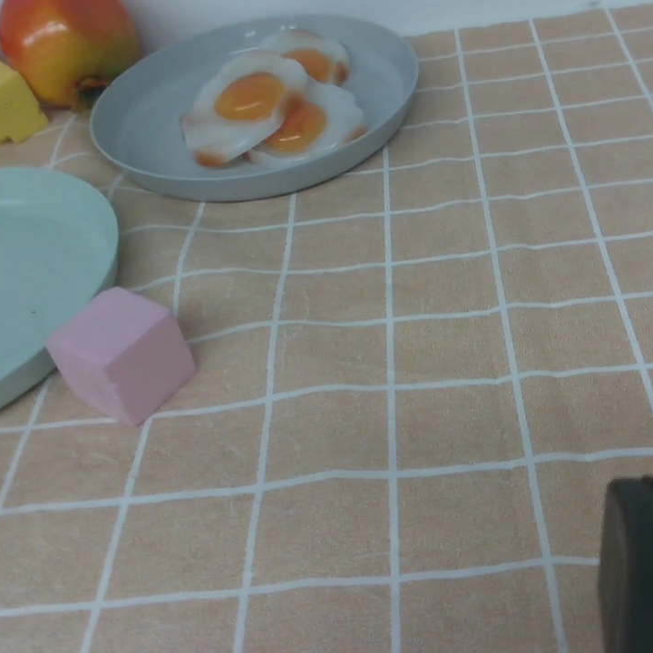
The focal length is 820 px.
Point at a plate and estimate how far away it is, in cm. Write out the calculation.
Position in the image: (138, 137)
Edges: (92, 136), (415, 82)
Span in the image = √((415 − 92)² + (136 − 82)²) = 327 px
True span ≈ 18.2 cm
Distance from the camera = focal length × true span ÷ span in the image = 820 × 18.2 ÷ 327 = 45.6 cm
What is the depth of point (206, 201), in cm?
42.7
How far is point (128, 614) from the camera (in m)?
0.26
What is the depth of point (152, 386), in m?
0.32
